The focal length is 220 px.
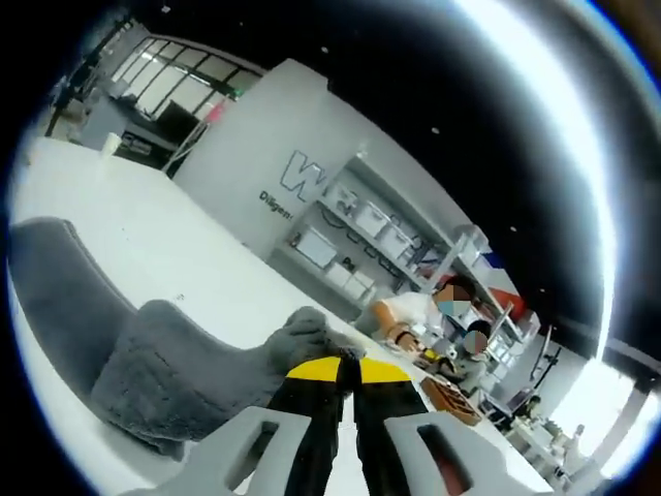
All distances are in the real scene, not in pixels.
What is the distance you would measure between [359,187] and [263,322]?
2354 mm

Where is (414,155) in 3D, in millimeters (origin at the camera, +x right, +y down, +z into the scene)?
(991, -1410, 2676)

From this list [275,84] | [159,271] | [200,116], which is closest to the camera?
[159,271]

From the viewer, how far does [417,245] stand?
2.867 meters

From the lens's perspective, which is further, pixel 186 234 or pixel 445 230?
pixel 445 230

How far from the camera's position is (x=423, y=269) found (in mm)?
2868

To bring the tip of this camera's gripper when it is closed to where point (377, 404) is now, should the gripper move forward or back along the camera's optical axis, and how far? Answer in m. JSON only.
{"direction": "back", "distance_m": 0.060}

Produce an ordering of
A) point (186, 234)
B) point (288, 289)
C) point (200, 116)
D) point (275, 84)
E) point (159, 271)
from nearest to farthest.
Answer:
point (159, 271) < point (186, 234) < point (288, 289) < point (275, 84) < point (200, 116)

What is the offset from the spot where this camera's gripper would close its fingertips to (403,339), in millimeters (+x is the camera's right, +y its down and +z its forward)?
(277, 333, 839)

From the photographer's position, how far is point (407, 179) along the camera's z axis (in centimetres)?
270.4

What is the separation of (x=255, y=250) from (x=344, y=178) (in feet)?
4.575

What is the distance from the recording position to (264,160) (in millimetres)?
2349

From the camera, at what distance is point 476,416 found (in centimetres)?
69.2

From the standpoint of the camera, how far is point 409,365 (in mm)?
1073

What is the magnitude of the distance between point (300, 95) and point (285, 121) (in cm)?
42.8

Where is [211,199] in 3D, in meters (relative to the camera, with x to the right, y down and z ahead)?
(-1.618, -0.713, 2.281)

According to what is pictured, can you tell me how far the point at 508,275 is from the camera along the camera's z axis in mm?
3388

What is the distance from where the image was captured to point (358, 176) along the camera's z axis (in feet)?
8.173

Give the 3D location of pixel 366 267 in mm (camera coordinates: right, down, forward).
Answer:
(299, 119, 2793)

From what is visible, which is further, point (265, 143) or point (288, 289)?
point (265, 143)

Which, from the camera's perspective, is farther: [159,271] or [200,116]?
[200,116]

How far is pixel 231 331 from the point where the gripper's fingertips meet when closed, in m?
0.345

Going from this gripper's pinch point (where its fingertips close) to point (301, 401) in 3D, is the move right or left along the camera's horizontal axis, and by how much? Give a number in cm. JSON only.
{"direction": "left", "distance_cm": 2.6}

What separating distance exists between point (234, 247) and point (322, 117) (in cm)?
236.2

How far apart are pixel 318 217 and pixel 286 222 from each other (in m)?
0.391

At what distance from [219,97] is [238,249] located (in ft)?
11.719

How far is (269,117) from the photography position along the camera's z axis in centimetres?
220.2
